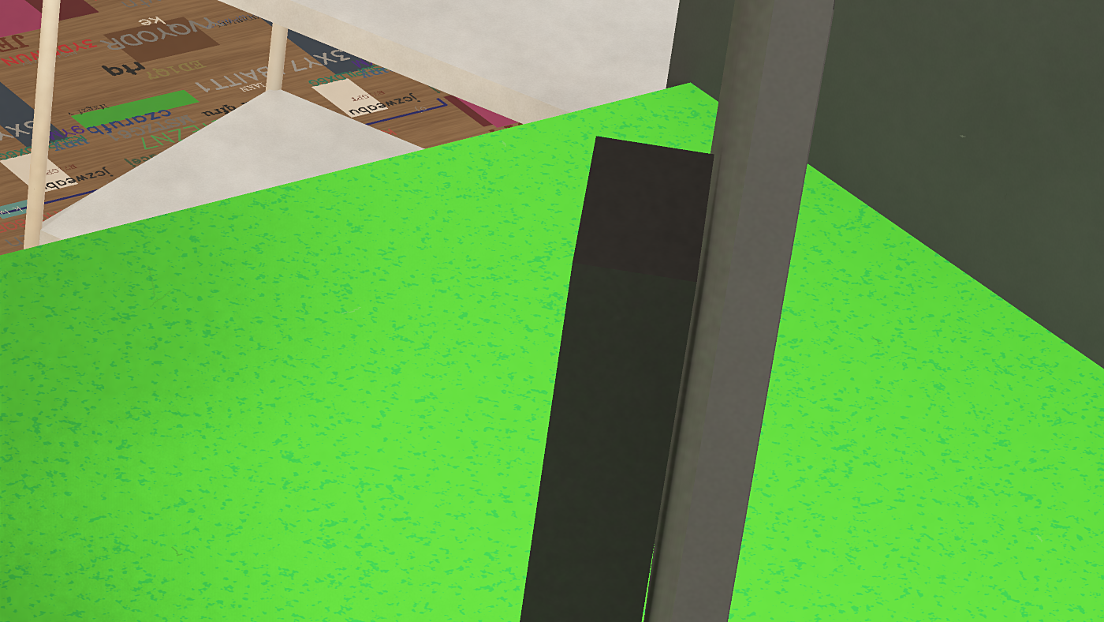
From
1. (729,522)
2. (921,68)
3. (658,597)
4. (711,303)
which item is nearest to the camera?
(729,522)

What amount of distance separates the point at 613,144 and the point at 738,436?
0.30 meters

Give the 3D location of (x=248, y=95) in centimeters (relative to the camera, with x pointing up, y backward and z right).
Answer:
(16.2, -349.6, -22.9)

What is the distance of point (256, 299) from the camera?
4.754 ft

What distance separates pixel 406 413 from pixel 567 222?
139mm

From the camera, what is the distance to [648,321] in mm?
926

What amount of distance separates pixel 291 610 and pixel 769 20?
67.4 cm

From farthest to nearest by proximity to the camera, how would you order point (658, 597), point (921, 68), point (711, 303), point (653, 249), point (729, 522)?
1. point (921, 68)
2. point (653, 249)
3. point (658, 597)
4. point (711, 303)
5. point (729, 522)

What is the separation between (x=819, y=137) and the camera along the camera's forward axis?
156.5 centimetres

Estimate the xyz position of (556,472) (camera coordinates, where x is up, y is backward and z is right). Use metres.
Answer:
(-0.033, -0.946, 0.001)

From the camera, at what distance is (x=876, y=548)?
1.37 metres

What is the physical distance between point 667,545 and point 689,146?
72.4 cm

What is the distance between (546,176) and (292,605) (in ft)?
0.91

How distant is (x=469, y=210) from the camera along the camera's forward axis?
1516mm

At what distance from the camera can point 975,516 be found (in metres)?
1.39

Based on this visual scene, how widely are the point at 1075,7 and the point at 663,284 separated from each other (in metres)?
0.56

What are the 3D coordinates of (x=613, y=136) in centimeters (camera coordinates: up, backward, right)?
(5.9, -157.2, 2.1)

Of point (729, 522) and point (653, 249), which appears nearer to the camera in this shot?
point (729, 522)

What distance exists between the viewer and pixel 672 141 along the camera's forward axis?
1.57m

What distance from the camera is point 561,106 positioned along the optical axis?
2.03m

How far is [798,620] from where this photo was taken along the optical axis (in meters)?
1.33

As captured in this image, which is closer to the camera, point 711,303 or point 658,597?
point 711,303
